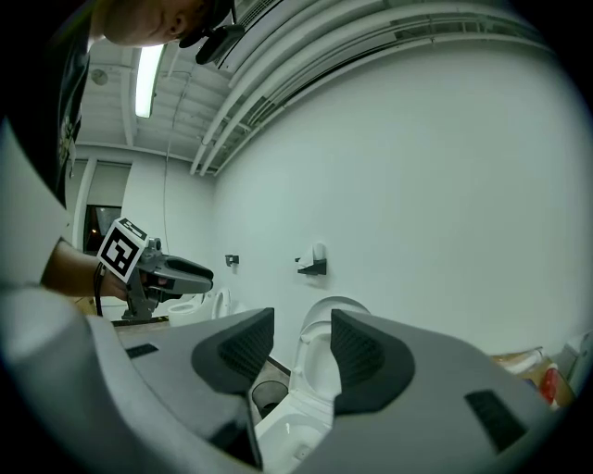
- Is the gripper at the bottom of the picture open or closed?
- It is open.
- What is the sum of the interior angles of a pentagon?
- The interior angles of a pentagon add up to 540 degrees.
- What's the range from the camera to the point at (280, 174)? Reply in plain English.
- That's 111.8 cm.
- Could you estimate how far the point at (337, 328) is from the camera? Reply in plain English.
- Maybe 8.3 cm.
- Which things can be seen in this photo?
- The photo shows toilets, wall-mounted paper holders, a dark bin, ceiling pipes, a ceiling light, and a person holding a gripper with a black-and-white marker.
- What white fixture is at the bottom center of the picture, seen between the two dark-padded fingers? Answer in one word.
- Toilet
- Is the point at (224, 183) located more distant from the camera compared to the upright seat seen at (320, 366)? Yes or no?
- yes
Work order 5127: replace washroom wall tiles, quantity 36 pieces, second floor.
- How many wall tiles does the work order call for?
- The work order calls for 36 pieces.
